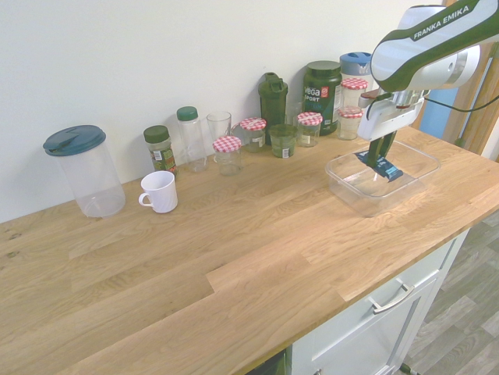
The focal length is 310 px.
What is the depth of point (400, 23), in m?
0.594
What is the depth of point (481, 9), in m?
0.379
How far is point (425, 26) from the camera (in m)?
0.449
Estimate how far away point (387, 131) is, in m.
0.690
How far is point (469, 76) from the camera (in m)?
0.529
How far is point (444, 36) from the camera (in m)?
0.424
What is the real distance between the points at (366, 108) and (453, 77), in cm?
15.9
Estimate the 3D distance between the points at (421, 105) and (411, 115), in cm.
3.2
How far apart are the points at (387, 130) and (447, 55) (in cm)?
25.5
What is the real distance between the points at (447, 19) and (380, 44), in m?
0.122
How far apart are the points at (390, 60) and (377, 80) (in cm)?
4.1
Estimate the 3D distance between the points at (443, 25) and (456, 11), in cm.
2.1
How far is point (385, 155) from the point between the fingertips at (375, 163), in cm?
3.1
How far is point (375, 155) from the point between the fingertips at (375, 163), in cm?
4.5
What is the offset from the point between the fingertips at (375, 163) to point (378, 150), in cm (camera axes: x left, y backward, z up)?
1.4, 5.2, 2.7
